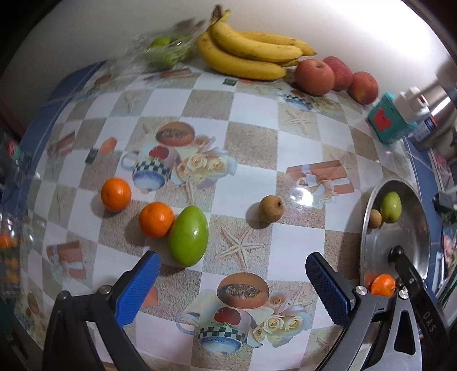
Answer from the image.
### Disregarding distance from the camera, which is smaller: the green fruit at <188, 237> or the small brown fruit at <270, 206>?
The small brown fruit

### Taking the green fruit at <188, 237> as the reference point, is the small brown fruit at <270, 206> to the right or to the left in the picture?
Right

